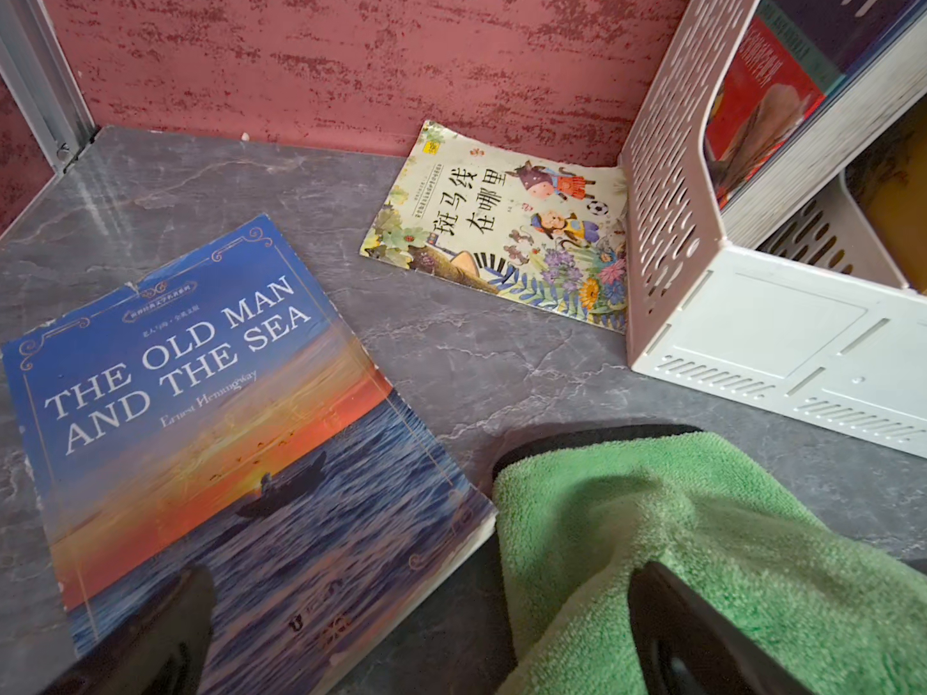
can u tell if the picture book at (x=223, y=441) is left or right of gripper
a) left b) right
a) left
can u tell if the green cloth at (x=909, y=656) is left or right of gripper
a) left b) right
b) right
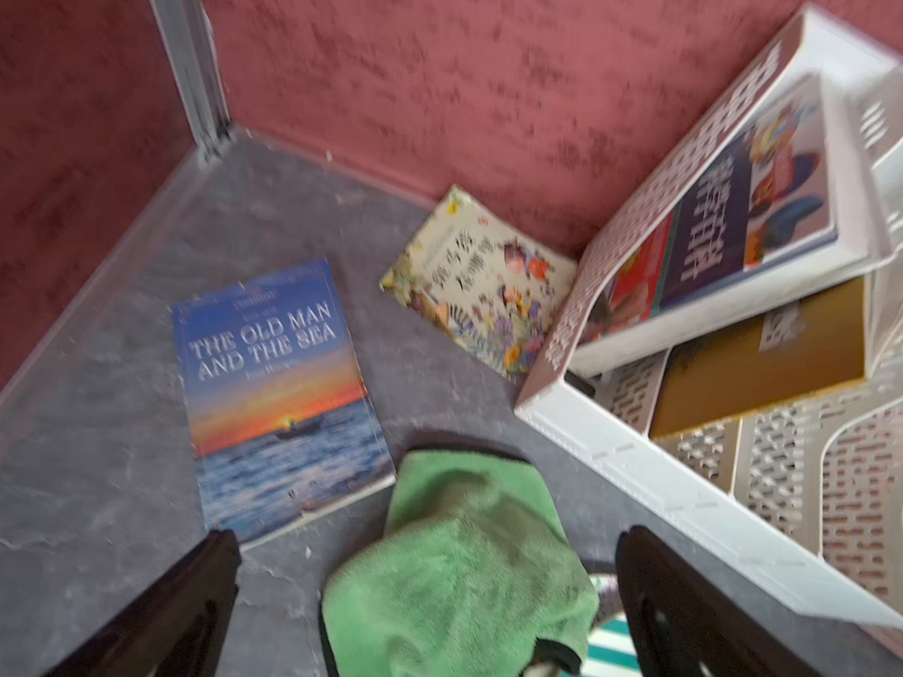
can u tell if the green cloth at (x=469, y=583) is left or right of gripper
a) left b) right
b) right
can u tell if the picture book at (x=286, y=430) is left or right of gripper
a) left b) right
a) left
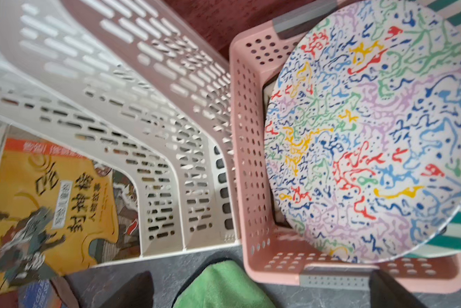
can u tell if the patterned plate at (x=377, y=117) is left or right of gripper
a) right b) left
a) right
